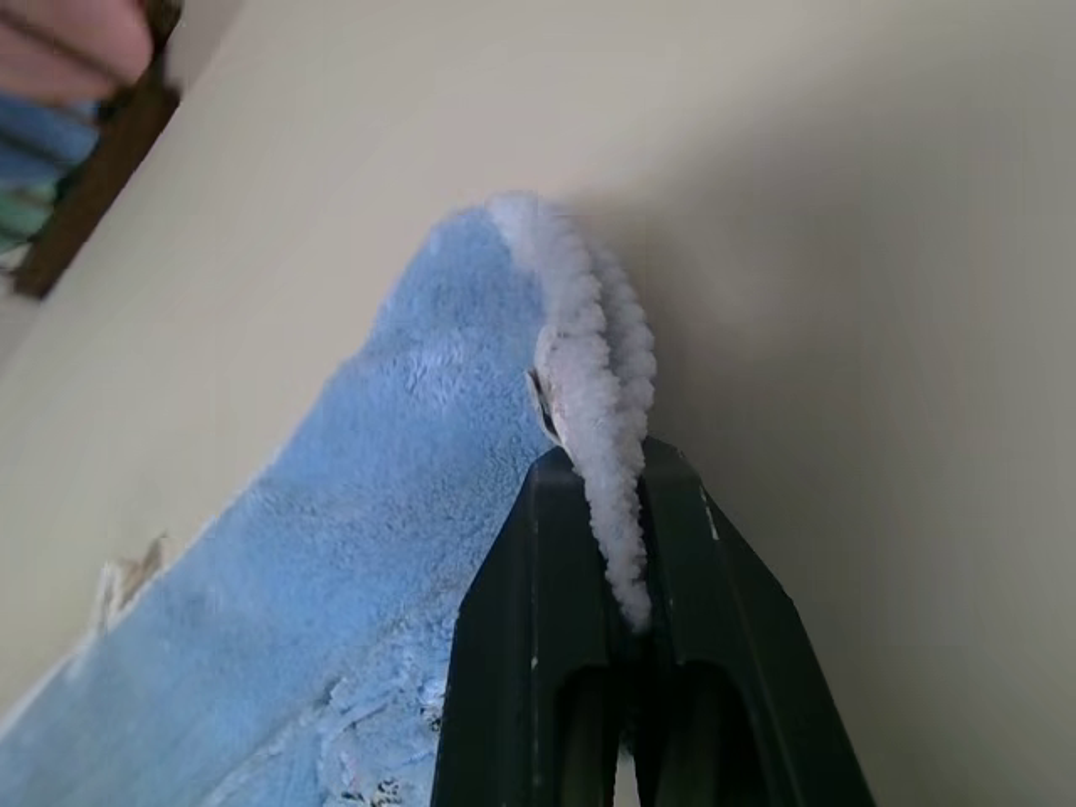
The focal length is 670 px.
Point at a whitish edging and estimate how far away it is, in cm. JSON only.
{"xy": [594, 394], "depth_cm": 7.5}
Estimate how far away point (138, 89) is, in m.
0.406
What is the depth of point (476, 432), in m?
0.110
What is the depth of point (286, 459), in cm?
14.2
